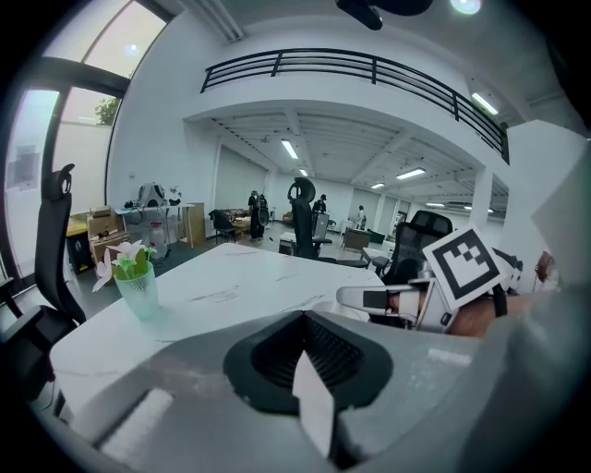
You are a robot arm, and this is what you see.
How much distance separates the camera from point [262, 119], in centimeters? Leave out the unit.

218.0

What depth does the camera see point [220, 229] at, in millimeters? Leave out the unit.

2951

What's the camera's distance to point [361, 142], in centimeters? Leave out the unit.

241.9

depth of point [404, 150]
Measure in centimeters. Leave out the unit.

214.6

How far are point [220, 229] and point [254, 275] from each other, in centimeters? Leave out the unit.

301.3

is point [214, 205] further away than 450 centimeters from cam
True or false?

False.

